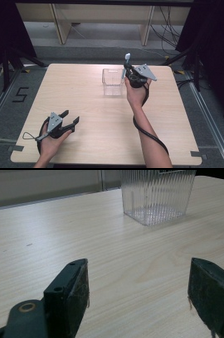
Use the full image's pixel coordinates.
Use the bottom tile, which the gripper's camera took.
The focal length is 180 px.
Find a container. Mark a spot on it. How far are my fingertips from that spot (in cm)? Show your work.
Where the fingertips would meet: pixel (141, 267), depth ≈ 11.2 cm
Container: pixel (159, 190), depth ≈ 28.0 cm
Forward = object depth - fingertip depth = 28.0 - 11.2 = 16.8 cm
Right of the fingertips ≈ 4.4 cm
Down from the fingertips ≈ -11.1 cm
Total distance = √(forward² + right² + down²) = √(16.8² + 4.4² + (-11.1)²) = 20.6 cm
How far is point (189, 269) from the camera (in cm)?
21.6
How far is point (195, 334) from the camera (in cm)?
14.6
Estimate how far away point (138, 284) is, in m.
0.194
